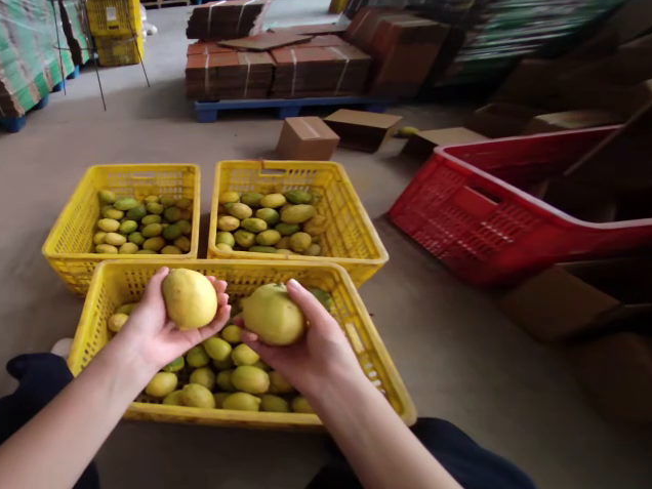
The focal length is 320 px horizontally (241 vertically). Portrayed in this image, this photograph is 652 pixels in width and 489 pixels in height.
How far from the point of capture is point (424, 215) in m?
1.292

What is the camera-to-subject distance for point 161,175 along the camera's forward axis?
932 mm

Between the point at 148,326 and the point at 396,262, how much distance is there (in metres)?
1.046

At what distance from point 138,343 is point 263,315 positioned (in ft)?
0.387

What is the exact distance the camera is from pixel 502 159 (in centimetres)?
146.8

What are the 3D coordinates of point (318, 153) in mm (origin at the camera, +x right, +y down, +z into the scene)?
(-26, -455, 1399)

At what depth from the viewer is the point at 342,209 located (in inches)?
39.41

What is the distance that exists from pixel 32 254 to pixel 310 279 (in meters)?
0.834

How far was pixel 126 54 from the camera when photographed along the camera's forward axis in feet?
7.517

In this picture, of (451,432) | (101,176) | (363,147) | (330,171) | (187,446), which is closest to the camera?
(451,432)

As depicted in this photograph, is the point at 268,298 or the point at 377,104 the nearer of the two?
the point at 268,298

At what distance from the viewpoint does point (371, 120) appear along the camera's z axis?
1.756 m

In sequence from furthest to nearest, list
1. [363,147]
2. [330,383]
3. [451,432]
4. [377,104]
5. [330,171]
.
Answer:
[377,104] > [363,147] > [330,171] > [451,432] > [330,383]

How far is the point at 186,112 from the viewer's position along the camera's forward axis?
1713mm

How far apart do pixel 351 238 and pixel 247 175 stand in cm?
39.7

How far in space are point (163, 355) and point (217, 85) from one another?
5.991 feet

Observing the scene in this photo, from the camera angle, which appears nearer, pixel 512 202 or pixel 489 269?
pixel 512 202

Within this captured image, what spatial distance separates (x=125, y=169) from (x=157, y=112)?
3.779 ft

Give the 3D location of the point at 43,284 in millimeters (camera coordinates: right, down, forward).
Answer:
(-749, 163, 714)

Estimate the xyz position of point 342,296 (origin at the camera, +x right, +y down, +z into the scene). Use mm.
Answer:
(26, 134, 735)

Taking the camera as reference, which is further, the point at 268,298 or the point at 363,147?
the point at 363,147

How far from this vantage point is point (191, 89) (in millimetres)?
1549

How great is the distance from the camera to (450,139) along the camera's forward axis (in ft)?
5.492
